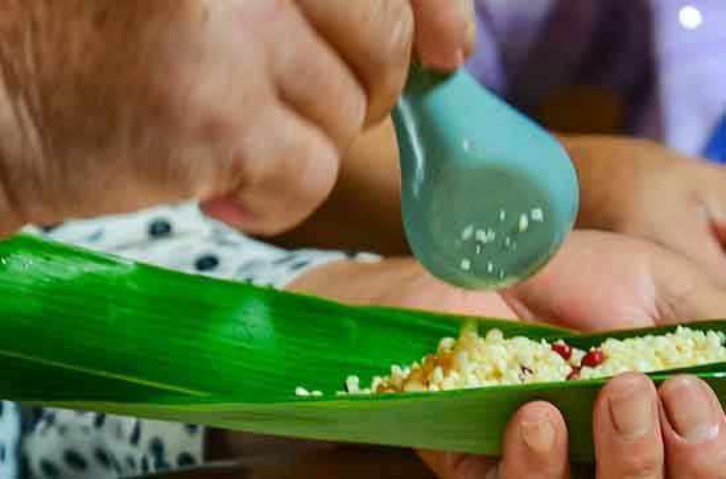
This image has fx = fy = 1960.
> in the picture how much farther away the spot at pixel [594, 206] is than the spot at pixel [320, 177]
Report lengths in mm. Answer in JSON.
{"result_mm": 282}
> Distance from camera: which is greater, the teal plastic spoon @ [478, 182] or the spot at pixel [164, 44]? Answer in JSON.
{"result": "teal plastic spoon @ [478, 182]"}
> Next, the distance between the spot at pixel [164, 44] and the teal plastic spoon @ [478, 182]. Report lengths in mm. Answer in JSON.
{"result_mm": 117}
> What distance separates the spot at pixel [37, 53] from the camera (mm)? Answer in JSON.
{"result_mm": 425}
